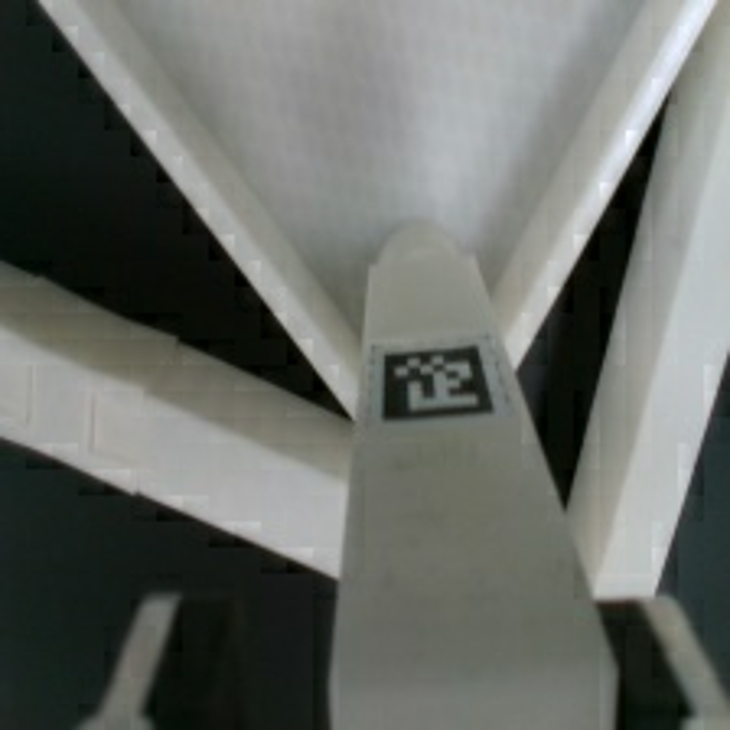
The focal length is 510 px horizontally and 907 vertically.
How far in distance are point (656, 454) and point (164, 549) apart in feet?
0.592

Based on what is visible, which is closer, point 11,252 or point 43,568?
point 11,252

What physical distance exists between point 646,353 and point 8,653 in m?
0.257

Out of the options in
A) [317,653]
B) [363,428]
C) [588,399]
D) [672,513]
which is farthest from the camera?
[317,653]

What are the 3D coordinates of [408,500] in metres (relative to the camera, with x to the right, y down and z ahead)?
(0.006, 0.012, 0.077)

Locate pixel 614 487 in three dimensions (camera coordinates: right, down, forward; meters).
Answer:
(0.081, 0.024, 0.172)

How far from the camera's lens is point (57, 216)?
0.594 feet

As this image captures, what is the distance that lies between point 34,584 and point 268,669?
0.097 meters

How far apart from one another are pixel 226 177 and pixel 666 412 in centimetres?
14.5

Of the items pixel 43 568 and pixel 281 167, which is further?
pixel 43 568

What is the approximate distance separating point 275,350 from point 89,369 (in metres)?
0.060

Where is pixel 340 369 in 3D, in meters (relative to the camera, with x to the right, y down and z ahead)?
(-0.009, 0.002, 0.159)

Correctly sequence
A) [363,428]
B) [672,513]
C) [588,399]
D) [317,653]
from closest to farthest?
[363,428]
[672,513]
[588,399]
[317,653]

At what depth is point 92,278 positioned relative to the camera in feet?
0.607

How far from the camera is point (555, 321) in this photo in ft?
0.616

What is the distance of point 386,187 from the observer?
17.6 centimetres

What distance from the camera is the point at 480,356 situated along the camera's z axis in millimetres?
108

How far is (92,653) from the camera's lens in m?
0.216

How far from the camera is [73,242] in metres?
0.183

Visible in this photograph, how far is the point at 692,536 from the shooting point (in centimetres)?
20.4

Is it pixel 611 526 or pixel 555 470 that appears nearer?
pixel 611 526

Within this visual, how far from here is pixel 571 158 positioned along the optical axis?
168 mm

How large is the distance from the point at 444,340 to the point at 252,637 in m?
0.137
